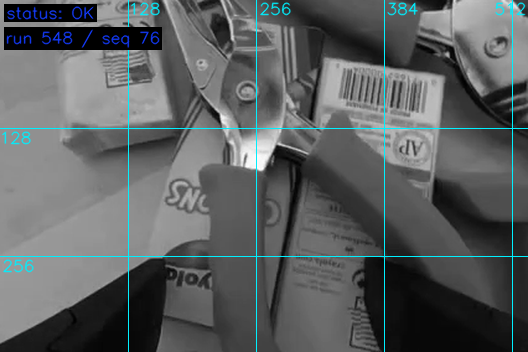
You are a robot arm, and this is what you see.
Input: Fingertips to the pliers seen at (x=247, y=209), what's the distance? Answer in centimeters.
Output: 2
